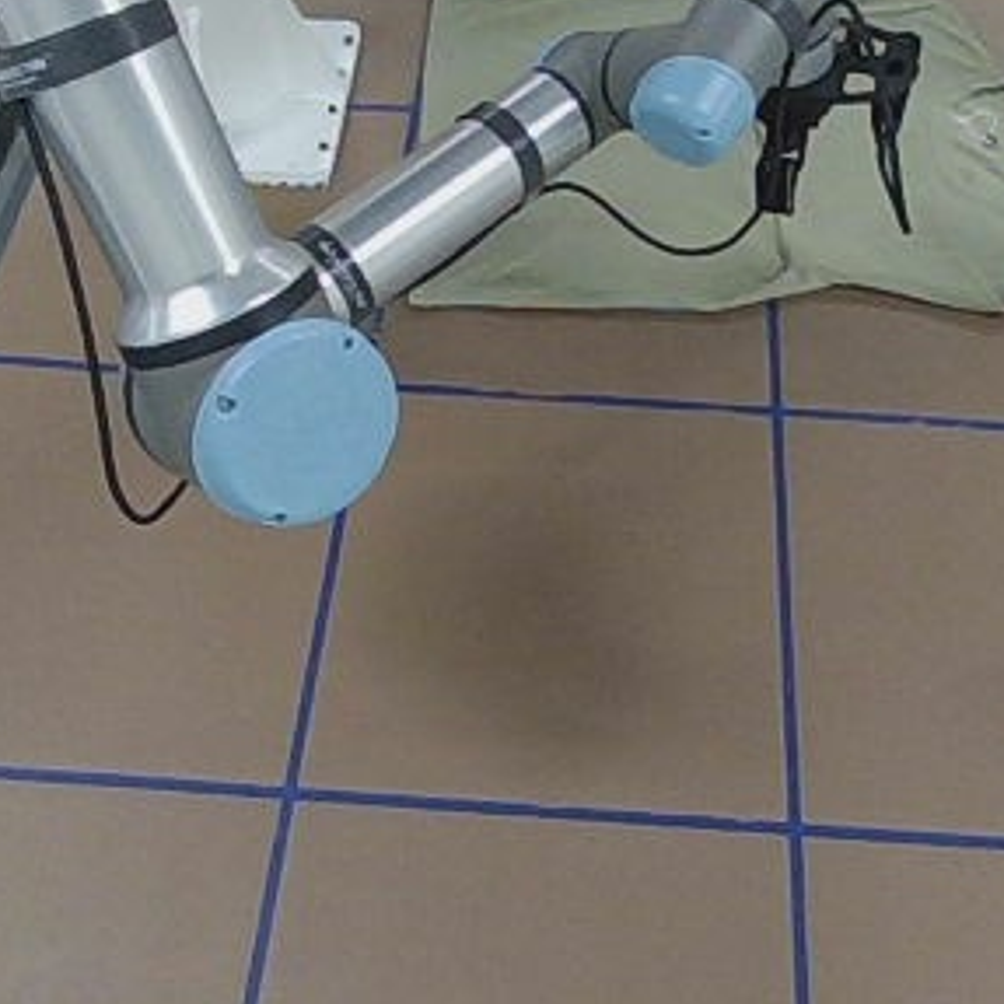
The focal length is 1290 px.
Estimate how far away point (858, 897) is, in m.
0.978
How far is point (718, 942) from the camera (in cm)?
95.9
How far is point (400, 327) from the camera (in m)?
1.296
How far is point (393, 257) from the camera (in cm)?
88.2
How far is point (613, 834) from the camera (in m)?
1.004
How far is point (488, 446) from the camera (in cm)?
121.6
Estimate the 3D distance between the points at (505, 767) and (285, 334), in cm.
49.4
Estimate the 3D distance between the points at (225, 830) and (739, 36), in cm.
70.2
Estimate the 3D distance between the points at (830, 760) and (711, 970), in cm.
19.3
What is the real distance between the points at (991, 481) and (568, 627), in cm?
42.1
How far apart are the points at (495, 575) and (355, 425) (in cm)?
44.5
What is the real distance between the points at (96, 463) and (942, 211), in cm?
91.2
